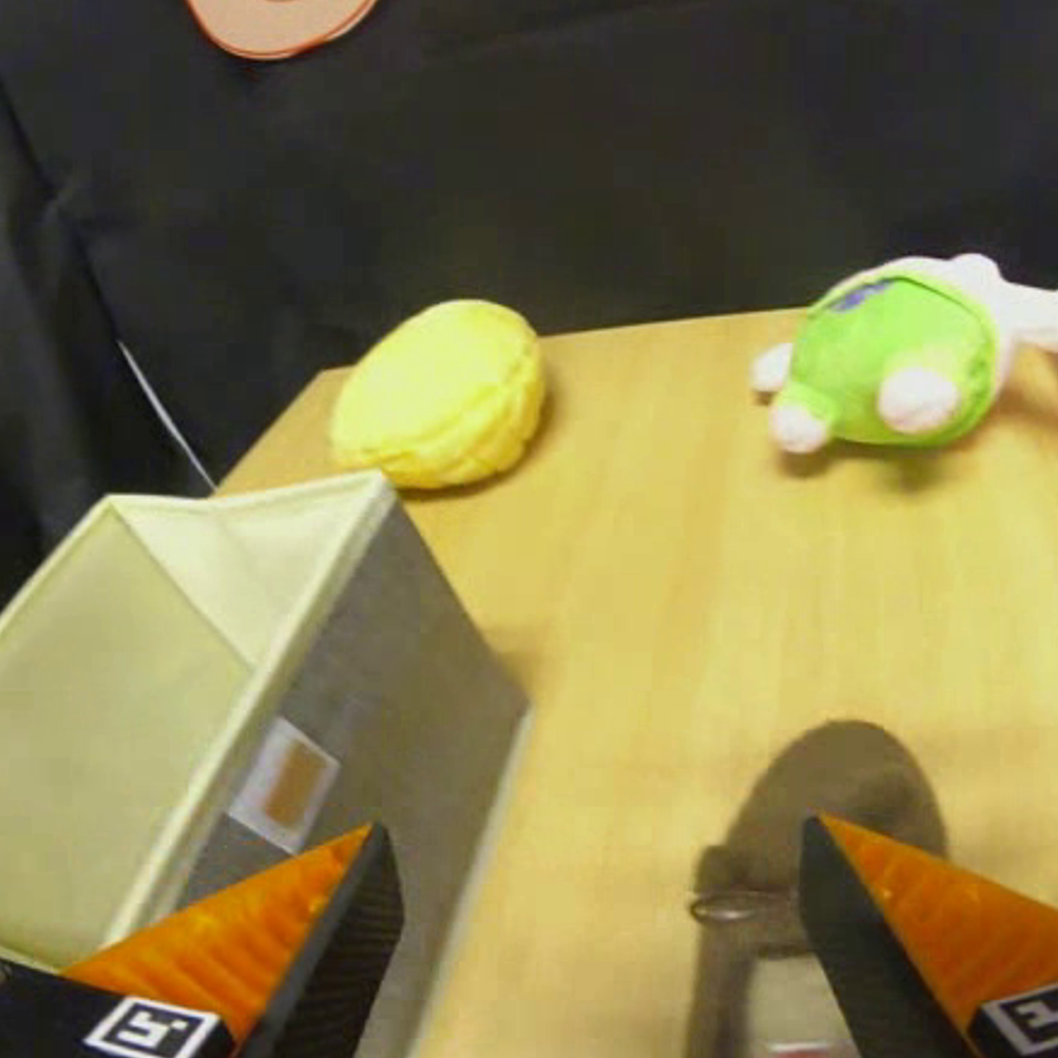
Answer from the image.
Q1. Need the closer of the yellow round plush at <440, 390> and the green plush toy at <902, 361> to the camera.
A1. The green plush toy

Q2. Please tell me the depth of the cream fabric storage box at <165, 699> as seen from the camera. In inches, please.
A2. 14.5 in

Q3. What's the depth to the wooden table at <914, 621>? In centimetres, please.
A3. 36.6 cm

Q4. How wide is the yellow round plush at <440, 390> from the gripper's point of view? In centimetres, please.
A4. 15.0 cm

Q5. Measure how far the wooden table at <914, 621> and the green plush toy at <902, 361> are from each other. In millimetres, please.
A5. 152 mm

